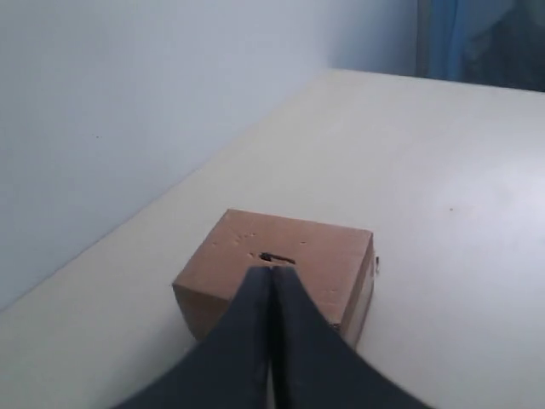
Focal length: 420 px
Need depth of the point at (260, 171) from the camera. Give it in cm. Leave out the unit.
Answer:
79.8
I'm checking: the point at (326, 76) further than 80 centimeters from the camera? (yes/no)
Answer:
Yes.
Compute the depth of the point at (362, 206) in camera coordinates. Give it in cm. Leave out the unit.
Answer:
66.6
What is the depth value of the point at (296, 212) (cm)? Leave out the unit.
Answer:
68.3
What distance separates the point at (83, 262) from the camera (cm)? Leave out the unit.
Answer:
68.5
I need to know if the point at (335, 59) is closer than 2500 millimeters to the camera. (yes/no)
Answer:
Yes.
